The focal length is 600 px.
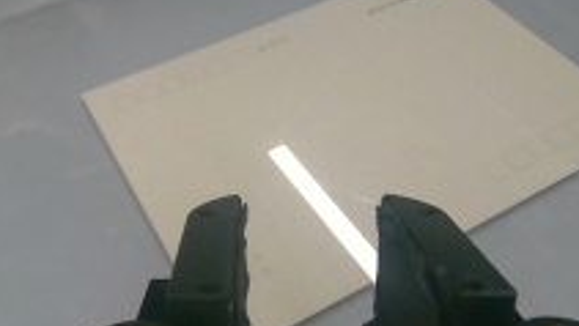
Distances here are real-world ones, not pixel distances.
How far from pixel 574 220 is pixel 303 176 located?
94mm

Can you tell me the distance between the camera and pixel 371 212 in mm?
208

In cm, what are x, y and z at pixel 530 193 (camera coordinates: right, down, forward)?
(8.5, 1.1, 21.4)

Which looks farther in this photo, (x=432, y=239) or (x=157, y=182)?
(x=157, y=182)

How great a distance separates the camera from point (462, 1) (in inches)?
11.27

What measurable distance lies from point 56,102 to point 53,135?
1.9 cm

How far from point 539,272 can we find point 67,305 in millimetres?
151

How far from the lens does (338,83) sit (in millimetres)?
249

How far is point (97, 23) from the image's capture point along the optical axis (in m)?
0.275

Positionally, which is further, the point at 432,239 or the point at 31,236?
the point at 31,236

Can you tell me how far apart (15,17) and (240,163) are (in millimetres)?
141

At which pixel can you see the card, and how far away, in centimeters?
[366, 105], 24.1 centimeters

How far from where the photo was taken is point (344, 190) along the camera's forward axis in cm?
21.4

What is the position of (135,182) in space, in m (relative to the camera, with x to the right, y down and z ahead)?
(-0.056, 0.007, 0.215)

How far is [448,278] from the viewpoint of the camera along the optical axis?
76mm

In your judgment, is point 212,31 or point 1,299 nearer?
point 1,299

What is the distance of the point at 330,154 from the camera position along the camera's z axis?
22.4 cm

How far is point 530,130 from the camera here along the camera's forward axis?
234 mm
